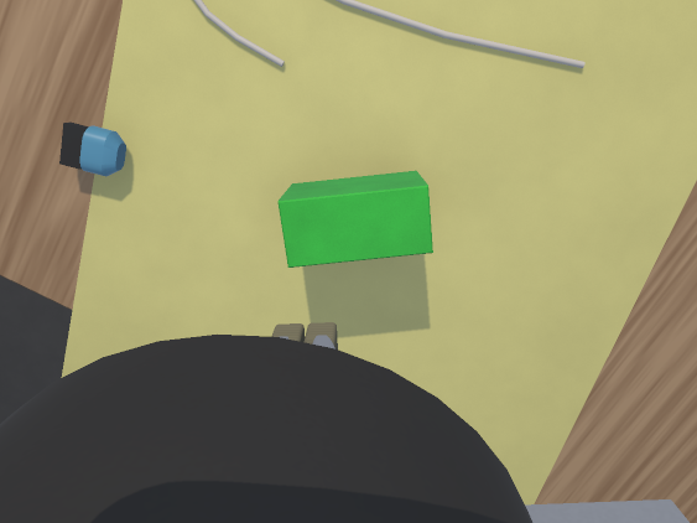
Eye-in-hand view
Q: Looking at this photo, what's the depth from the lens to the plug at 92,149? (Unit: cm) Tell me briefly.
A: The plug at 92,149 sits about 28.9 cm away.
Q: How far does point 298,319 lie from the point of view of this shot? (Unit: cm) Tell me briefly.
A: Roughly 33.8 cm.
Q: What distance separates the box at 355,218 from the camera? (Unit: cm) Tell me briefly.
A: It's roughly 25.7 cm from the lens.
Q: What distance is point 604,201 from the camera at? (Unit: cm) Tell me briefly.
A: The camera is 31.0 cm from point 604,201.
